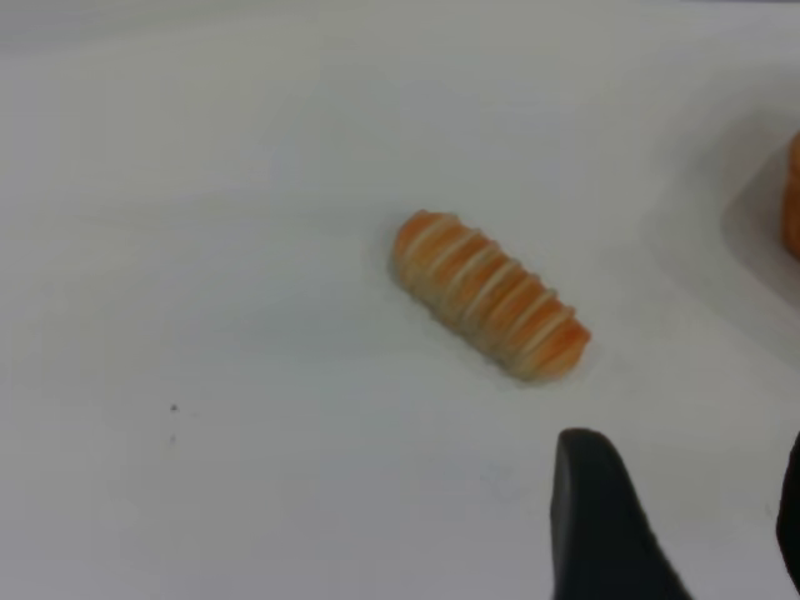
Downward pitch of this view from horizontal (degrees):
63 degrees
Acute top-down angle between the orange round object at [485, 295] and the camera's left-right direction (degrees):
44 degrees
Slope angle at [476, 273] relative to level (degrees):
6 degrees
